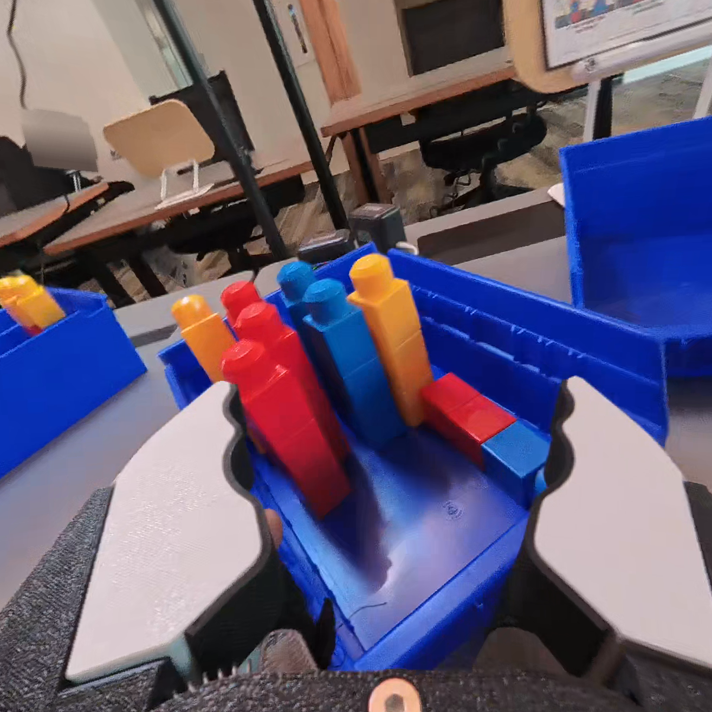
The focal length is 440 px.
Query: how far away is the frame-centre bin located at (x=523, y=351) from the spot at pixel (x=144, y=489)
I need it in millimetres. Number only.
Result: 254
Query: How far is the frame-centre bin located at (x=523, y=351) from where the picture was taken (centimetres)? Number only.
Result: 29
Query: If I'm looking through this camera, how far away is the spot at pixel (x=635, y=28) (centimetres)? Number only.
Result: 49
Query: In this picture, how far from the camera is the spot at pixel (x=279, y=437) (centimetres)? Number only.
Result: 26
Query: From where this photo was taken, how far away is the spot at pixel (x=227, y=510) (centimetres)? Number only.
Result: 8
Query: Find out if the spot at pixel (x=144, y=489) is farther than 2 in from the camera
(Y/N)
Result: Y
